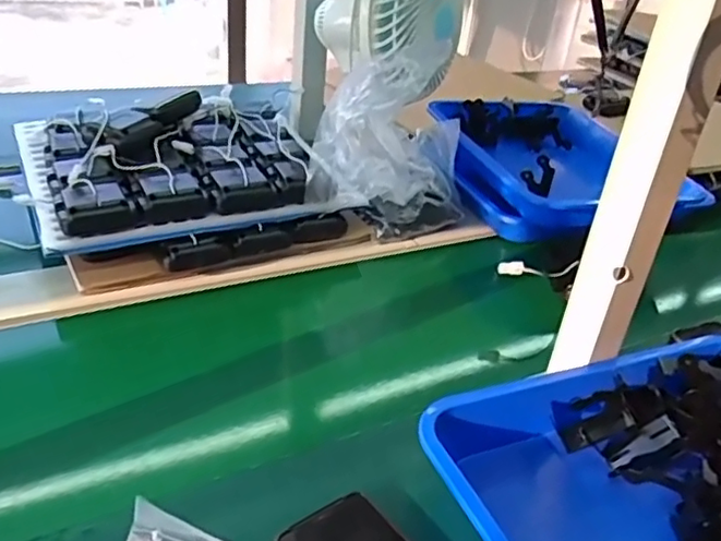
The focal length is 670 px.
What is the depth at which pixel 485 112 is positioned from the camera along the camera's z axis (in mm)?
1034

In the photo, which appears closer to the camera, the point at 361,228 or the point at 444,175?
the point at 361,228

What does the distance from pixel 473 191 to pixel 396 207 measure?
12.3 centimetres

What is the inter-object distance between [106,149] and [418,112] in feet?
1.544

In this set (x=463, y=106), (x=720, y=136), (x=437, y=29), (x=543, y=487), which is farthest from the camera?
(x=720, y=136)

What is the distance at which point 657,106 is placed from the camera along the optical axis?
0.475 m

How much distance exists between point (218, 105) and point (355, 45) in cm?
19.1

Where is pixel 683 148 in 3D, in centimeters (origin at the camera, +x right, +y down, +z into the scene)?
(24.0, -9.0, 48.4)

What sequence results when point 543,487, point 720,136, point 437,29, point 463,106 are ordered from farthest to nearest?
point 720,136, point 463,106, point 437,29, point 543,487

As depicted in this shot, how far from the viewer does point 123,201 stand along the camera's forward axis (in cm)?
66.6

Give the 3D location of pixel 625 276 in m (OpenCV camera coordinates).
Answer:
(0.216, 0.005, 0.534)

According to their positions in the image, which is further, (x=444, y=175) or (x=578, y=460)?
(x=444, y=175)

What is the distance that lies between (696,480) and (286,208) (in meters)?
0.492

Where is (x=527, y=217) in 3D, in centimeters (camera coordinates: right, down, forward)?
(20.3, -6.4, 80.1)

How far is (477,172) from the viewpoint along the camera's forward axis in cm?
87.6

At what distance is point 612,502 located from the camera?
50.1 centimetres

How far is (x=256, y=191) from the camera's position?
2.395ft

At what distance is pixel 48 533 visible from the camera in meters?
0.443

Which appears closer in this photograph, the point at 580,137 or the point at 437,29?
the point at 437,29

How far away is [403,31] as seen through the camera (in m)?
0.810

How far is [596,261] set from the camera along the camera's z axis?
54.6cm

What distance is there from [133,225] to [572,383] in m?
0.447

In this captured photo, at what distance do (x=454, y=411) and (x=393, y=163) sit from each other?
1.140 ft
